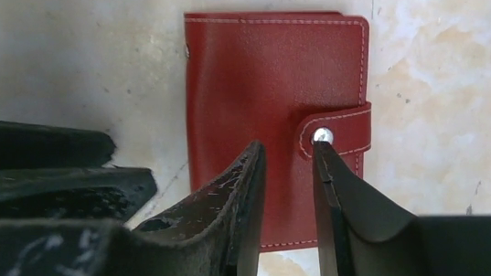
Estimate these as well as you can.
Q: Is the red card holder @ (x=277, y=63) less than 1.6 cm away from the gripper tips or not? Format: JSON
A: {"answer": false}
